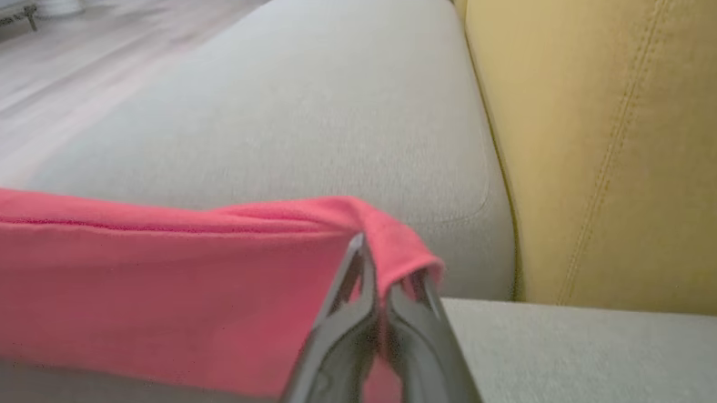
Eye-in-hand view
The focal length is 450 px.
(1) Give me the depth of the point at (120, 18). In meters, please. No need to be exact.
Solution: 2.82
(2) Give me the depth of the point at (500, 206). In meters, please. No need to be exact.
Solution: 0.47
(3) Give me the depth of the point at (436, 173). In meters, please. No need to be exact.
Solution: 0.48
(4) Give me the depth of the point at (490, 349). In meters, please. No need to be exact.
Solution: 0.26
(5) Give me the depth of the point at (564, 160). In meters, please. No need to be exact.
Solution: 0.37
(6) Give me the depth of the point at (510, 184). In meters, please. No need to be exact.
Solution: 0.51
